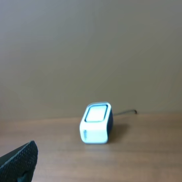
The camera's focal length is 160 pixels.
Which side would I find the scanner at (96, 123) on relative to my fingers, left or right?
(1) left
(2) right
(1) left
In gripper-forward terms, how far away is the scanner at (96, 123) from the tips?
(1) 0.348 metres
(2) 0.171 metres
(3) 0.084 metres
(1) 0.348 metres
